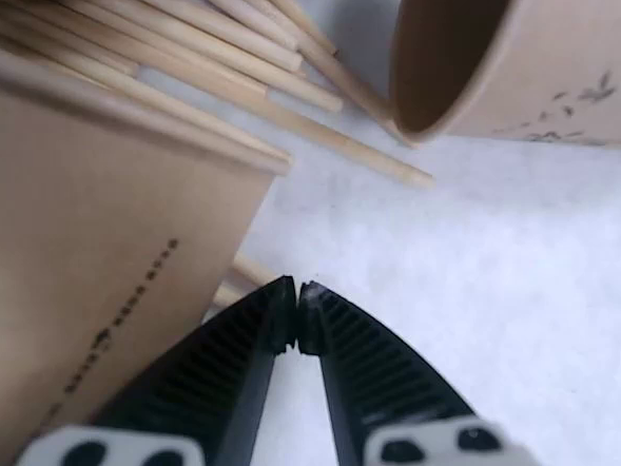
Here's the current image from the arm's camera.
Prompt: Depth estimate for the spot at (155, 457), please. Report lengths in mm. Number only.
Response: 73

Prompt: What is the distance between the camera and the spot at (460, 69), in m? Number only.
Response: 0.134

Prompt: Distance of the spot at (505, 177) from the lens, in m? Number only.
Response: 0.141

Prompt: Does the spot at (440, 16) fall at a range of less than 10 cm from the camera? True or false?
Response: False

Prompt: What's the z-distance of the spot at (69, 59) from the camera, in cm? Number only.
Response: 13.7

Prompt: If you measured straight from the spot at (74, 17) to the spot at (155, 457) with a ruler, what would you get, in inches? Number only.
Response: 4.9

